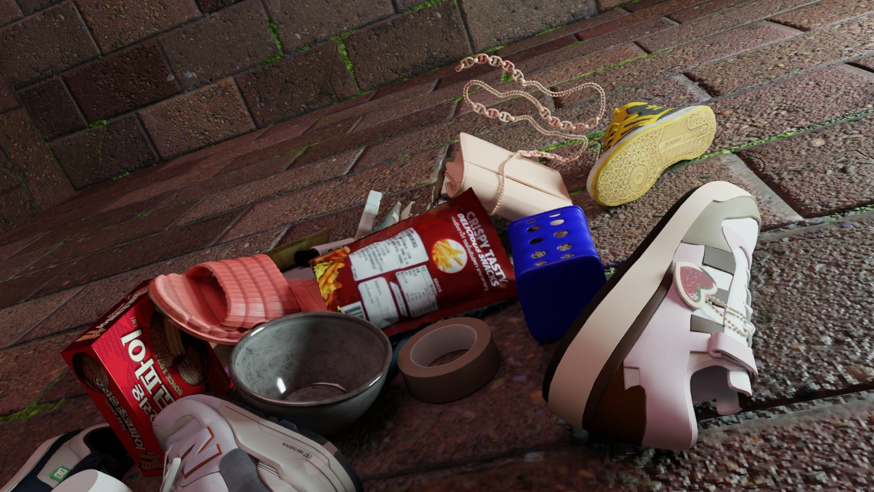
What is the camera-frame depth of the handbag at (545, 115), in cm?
75.8
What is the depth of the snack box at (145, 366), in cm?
64.2
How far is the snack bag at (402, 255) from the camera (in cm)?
67.9
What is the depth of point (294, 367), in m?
0.546
